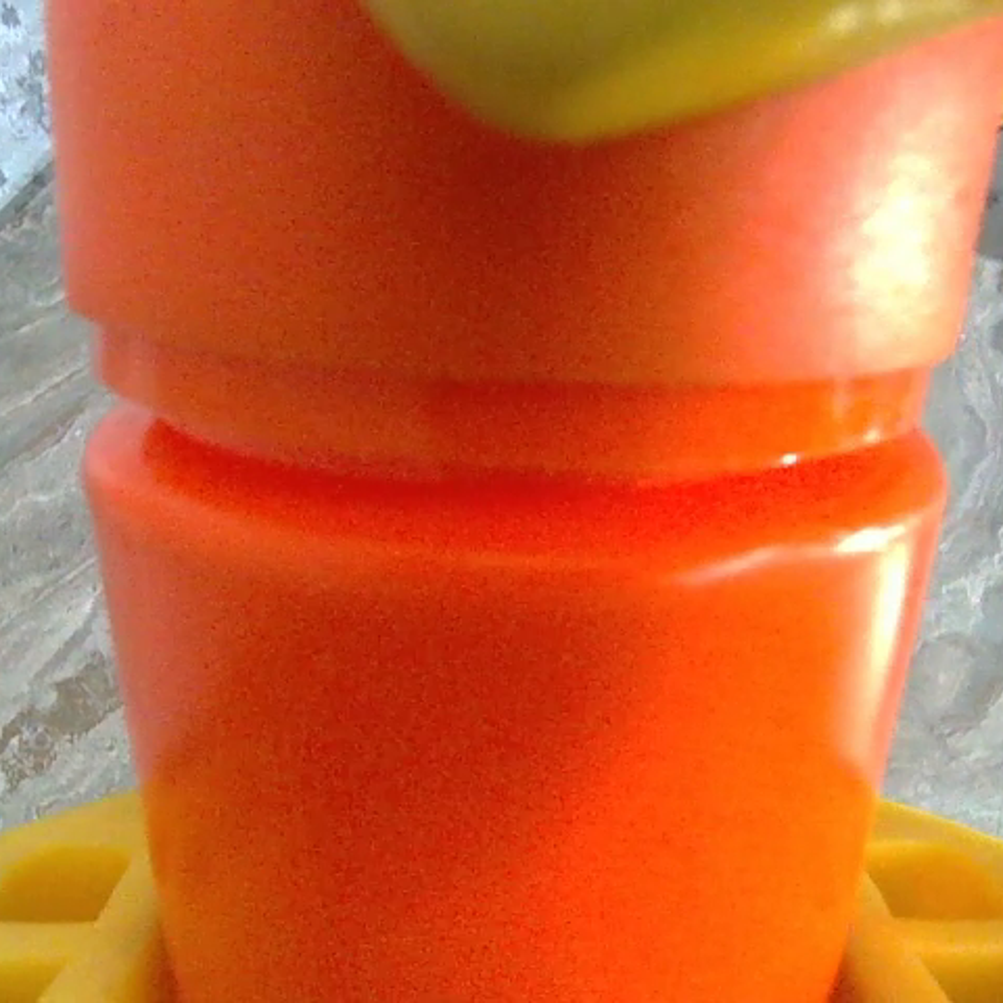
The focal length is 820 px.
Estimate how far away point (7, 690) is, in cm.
34.6
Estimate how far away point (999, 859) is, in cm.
6.6
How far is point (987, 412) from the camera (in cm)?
45.1
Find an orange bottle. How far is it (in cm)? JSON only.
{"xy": [515, 481], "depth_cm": 4.6}
